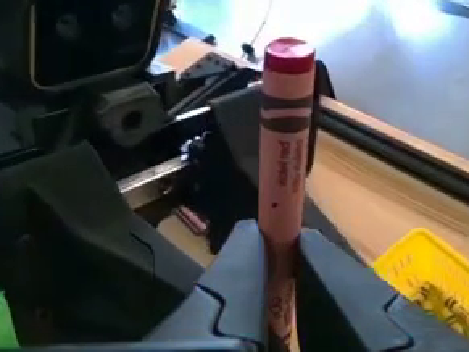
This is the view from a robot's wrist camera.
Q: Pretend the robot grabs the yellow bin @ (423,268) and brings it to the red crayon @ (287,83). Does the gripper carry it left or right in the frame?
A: Left
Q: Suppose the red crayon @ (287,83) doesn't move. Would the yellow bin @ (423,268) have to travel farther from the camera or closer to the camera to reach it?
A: Closer
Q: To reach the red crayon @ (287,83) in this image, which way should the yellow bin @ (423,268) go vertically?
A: Up
